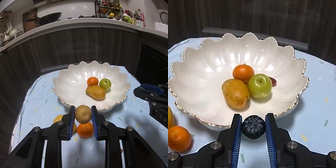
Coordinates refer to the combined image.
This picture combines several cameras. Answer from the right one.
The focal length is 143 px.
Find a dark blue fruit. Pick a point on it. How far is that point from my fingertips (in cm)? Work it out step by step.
Where the fingertips would meet: at (254, 119), depth ≈ 12.9 cm
Dark blue fruit: at (253, 127), depth ≈ 11.0 cm
Forward = object depth - fingertip depth = 11.0 - 12.9 = -1.9 cm
Right of the fingertips ≈ -0.1 cm
Down from the fingertips ≈ 0.0 cm
Distance = √(forward² + right² + down²) = √((-1.9)² + (-0.1)² + 0.0²) = 1.9 cm
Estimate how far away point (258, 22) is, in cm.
63.2
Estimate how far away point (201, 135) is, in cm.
23.1
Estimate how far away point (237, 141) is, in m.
0.090
